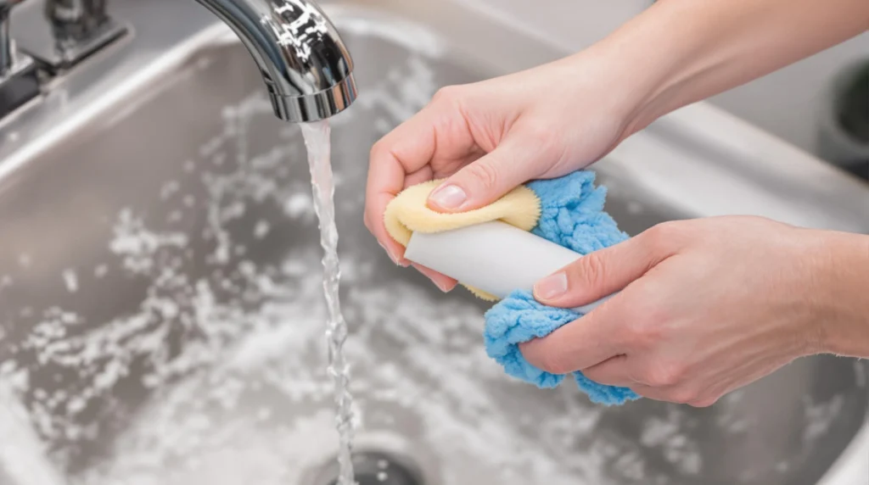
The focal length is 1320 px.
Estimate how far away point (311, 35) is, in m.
0.53
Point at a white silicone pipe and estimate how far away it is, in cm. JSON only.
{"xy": [493, 258], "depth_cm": 59.6}
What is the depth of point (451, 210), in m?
0.60
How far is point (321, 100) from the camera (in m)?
0.54
